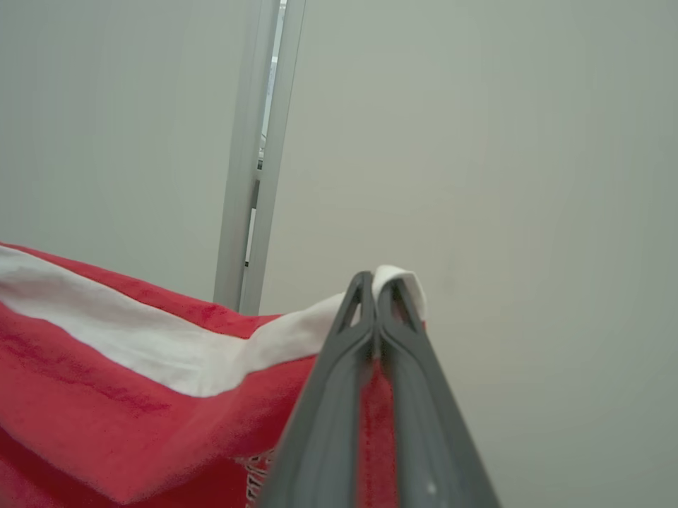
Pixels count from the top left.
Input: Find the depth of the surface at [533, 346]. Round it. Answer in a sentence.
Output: It's roughly 44 cm from the lens.
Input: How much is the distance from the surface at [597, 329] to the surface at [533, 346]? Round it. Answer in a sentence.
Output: That's roughly 8 cm.
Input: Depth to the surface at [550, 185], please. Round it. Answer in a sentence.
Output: Its depth is about 42 cm.
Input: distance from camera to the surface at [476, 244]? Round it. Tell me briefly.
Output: 45 cm.
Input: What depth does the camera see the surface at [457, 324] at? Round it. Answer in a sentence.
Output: It's roughly 46 cm from the lens.
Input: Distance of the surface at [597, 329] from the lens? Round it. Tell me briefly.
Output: About 42 cm from the camera.
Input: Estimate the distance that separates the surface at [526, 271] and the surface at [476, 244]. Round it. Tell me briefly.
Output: Roughly 7 cm in a straight line.
